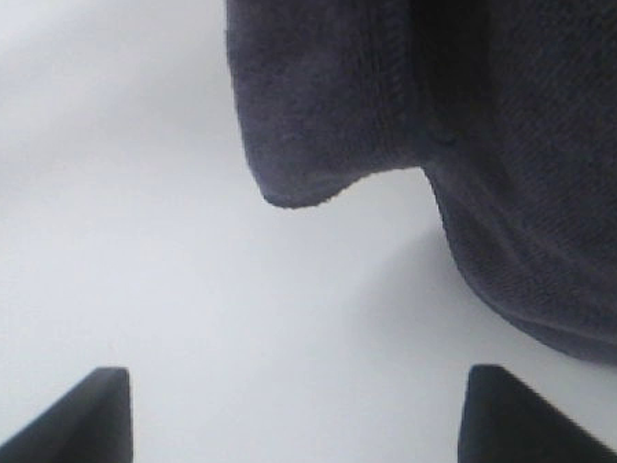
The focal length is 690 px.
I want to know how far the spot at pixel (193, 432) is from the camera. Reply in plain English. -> I'd estimate 207 millimetres.
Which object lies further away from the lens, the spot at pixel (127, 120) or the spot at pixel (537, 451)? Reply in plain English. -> The spot at pixel (127, 120), it's more distant.
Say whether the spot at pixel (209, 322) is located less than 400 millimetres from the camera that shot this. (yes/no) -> Yes.
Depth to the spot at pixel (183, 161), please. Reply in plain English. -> The camera is 261 millimetres from the spot at pixel (183, 161).
